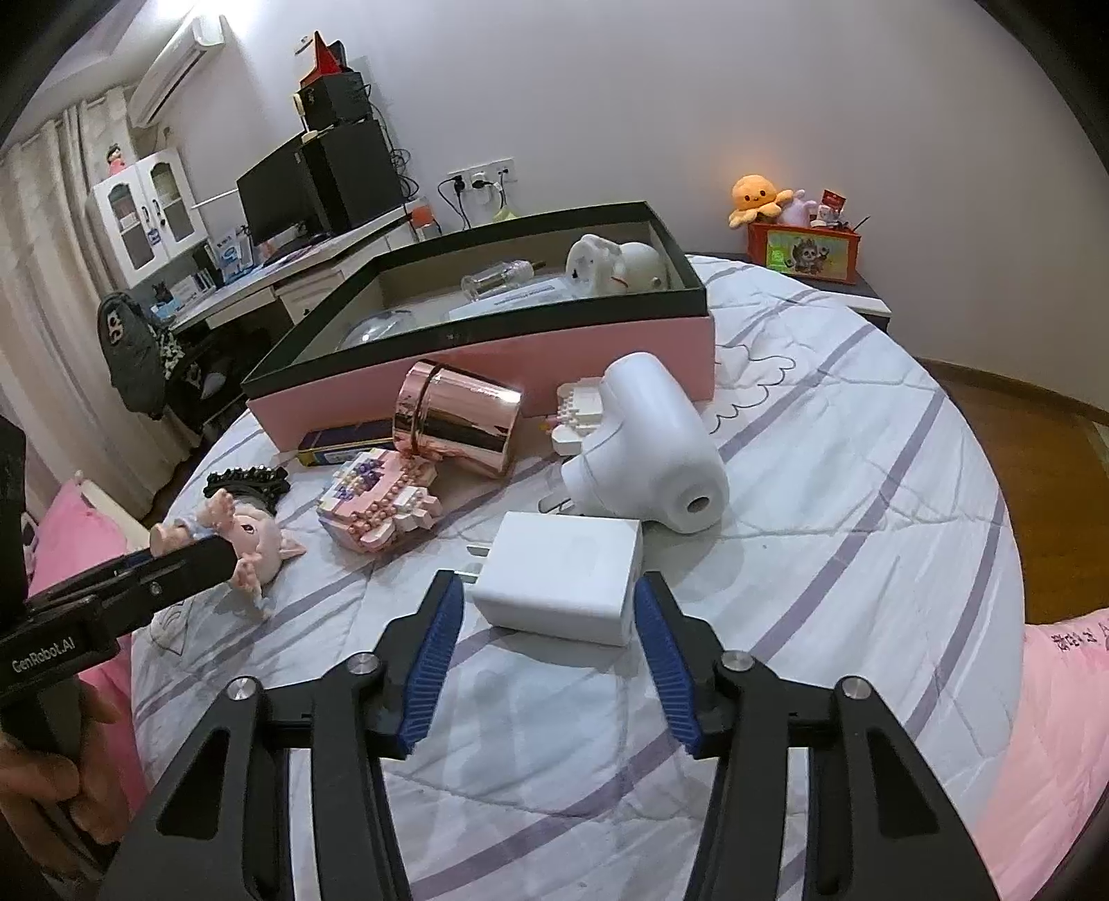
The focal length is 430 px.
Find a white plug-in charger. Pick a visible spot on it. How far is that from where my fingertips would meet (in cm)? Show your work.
Where the fingertips would meet: pixel (549, 593), depth ≈ 12.9 cm
White plug-in charger: pixel (562, 579), depth ≈ 12.8 cm
Ahead = object depth - fingertip depth = 12.8 - 12.9 = -0.1 cm
Right of the fingertips ≈ 0.4 cm
Down from the fingertips ≈ -0.5 cm
Distance = sqrt(ahead^2 + right^2 + down^2) = sqrt((-0.1)^2 + 0.4^2 + (-0.5)^2) = 0.6 cm
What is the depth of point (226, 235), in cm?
151.8
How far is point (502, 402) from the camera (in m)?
0.179
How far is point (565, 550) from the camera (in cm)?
13.6
